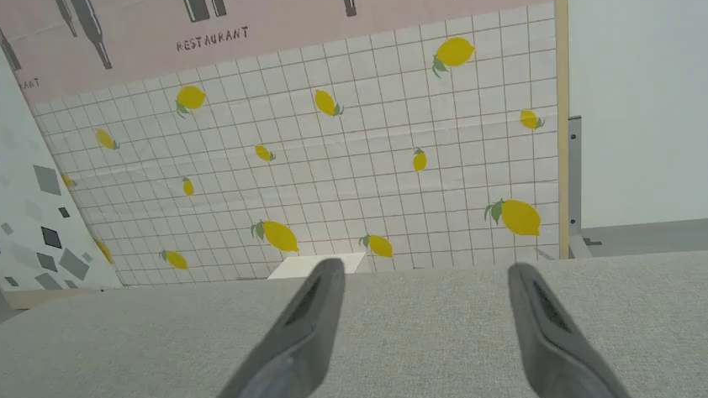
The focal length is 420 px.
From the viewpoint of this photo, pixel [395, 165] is 91 centimetres away.
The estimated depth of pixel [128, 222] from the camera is 121 centimetres.
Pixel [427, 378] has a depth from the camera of 27 centimetres.
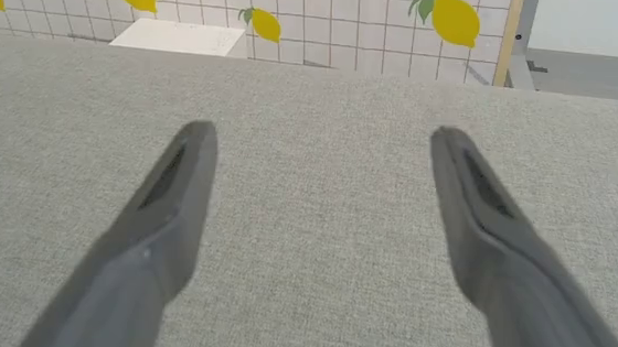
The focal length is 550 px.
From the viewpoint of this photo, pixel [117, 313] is 7 centimetres away.
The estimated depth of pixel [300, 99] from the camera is 40 centimetres.
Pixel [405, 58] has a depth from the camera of 94 centimetres.
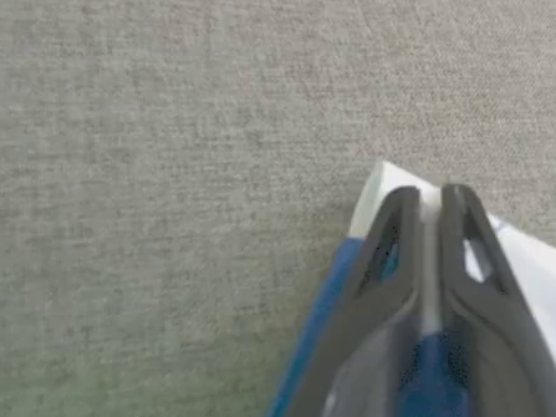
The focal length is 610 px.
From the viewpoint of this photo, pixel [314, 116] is 13 centimetres away.
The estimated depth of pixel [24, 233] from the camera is 11 centimetres.
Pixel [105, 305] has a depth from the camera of 11 centimetres.
